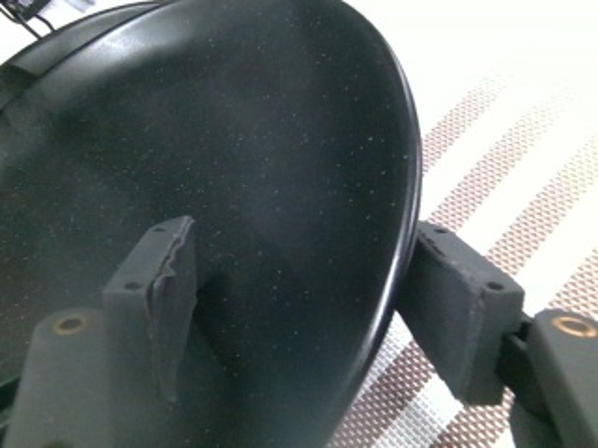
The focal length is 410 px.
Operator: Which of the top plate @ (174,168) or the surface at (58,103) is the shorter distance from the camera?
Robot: top plate @ (174,168)
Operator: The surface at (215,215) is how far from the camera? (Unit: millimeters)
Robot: 133
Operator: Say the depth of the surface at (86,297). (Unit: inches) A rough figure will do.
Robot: 6
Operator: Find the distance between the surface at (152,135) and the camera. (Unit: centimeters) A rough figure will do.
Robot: 17
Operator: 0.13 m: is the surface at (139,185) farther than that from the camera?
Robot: Yes
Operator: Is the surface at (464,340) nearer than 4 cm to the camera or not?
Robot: No
